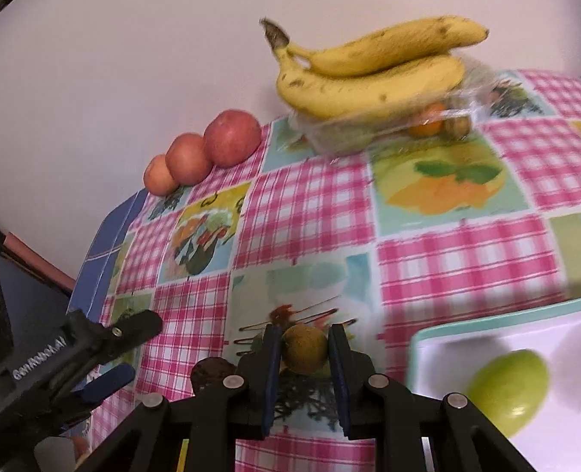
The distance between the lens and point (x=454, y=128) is 7.2 in.
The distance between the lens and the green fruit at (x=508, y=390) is 2.6 in.
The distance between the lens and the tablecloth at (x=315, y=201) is 8.8 in.
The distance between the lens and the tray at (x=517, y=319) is 3.4 in.
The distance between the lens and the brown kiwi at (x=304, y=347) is 4.4 in.
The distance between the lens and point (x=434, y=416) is 2.2 in.
